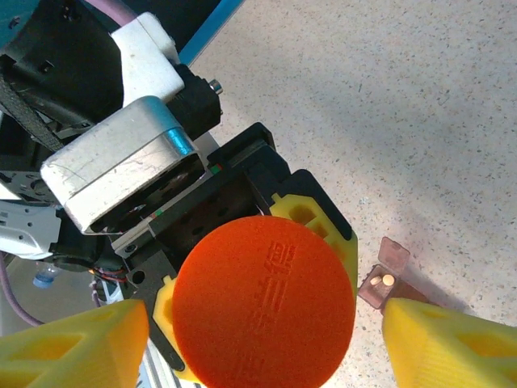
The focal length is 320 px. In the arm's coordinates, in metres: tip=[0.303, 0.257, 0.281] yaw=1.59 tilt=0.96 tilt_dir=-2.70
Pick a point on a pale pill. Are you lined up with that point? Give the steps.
Pale pill: pixel (388, 280)
Spot straight below the gripper: (264, 314)
Offset right in the image ≈ -0.004 m
Offset up in the image ≈ 0.037 m
Image right, in the arm's axes = (cos(yaw), sin(yaw)) = (cos(1.59), sin(1.59)) = (-0.019, 1.000)
Image up, in the arm's axes = (-sin(yaw), cos(yaw)) = (-1.000, -0.019)
Move = offset right × image right + offset up × image up = -0.004 × (-0.019, 1.000) + 0.037 × (-1.000, -0.019) = (-0.037, -0.005) m
Goal = tip + move = (0.303, 0.257) + (-0.037, -0.005) = (0.266, 0.252) m
Distance to move = √((-0.037)² + (-0.005)²) = 0.037 m
Lined up (within 0.02 m)? 0.037 ≥ 0.02, so no
